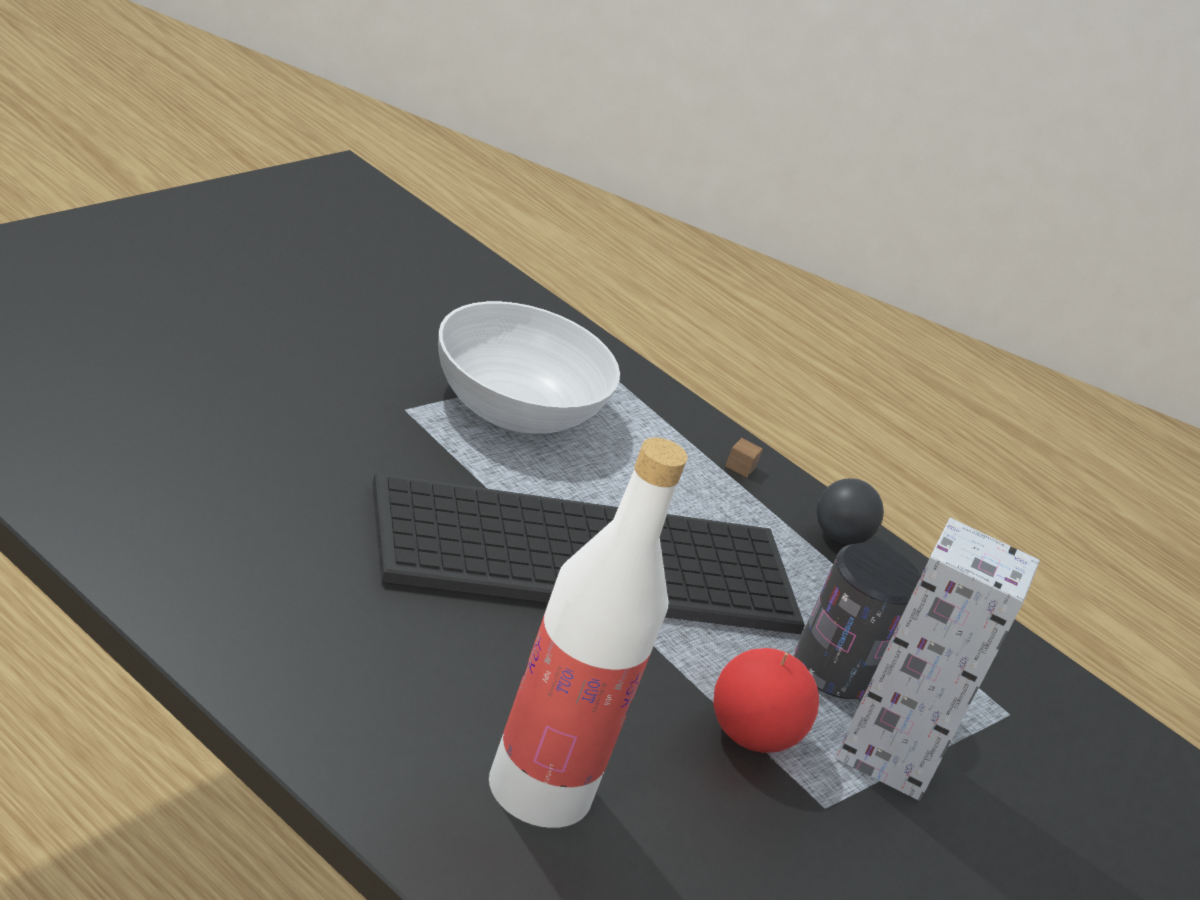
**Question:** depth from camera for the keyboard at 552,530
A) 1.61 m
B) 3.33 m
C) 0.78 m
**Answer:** A

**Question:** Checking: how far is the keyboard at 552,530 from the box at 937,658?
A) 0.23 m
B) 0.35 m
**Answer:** B

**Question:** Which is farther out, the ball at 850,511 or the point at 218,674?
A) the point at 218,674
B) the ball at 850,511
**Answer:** B

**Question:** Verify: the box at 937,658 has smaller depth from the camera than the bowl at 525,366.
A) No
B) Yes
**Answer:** B

